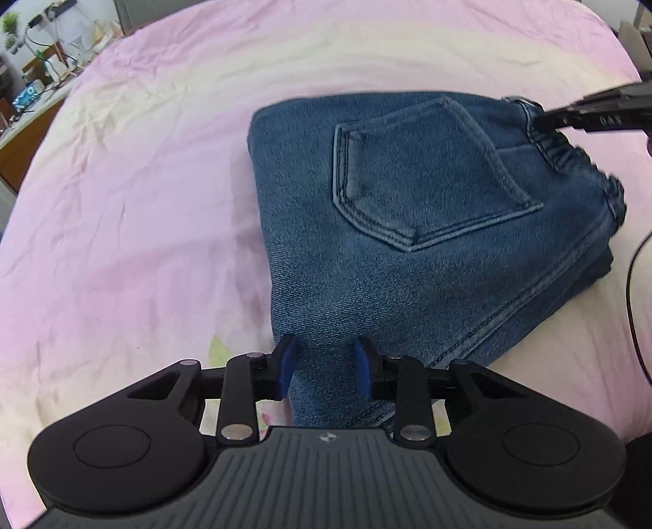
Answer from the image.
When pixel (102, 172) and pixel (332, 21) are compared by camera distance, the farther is pixel (332, 21).
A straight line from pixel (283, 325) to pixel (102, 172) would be 11 in long.
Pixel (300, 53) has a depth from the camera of 13 in.
